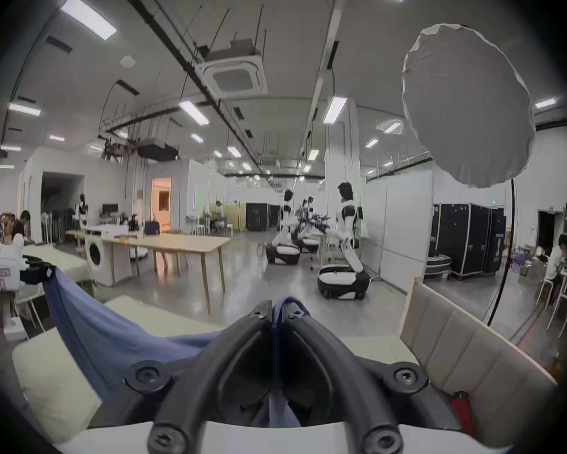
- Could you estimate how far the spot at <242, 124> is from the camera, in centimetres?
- about 707.2 centimetres
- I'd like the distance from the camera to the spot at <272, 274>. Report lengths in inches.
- about 126.2 inches
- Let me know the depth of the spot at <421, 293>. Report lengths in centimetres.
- about 71.5 centimetres
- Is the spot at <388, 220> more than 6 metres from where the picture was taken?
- nope
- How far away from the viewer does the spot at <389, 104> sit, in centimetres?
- about 457.1 centimetres
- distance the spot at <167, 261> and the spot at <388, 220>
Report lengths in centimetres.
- about 426.2 centimetres
